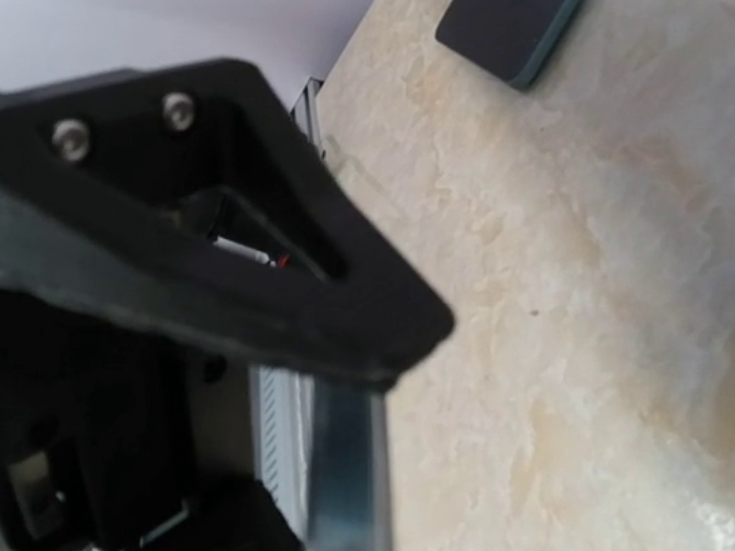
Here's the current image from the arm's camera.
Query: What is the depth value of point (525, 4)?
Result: 0.384 m
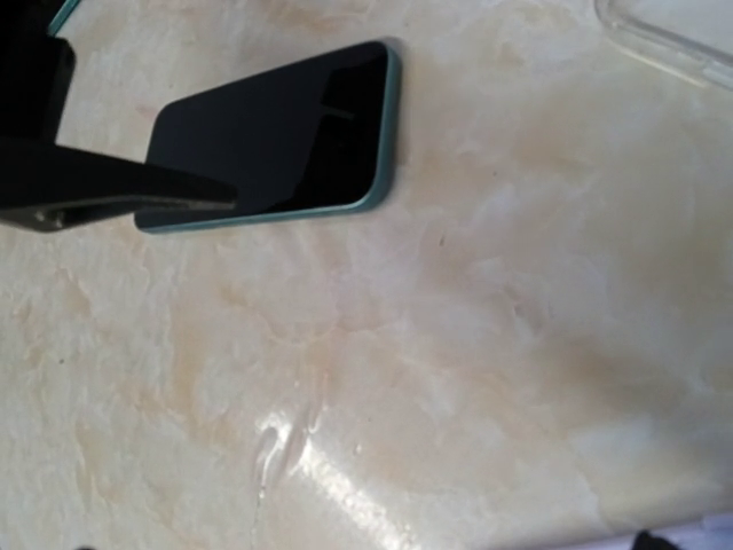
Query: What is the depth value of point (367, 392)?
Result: 0.204 m
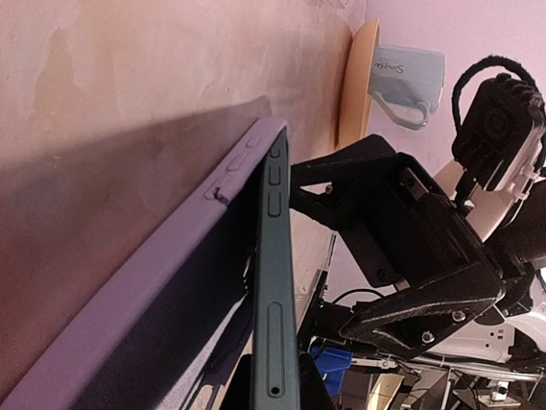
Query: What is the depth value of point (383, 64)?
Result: 0.370 m
